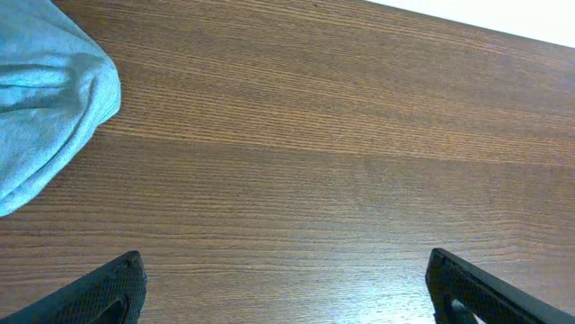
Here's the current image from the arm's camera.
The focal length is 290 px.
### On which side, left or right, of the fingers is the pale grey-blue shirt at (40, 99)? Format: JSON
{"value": "left"}

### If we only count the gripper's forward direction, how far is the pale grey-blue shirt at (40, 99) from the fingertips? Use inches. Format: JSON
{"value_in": 5.0}

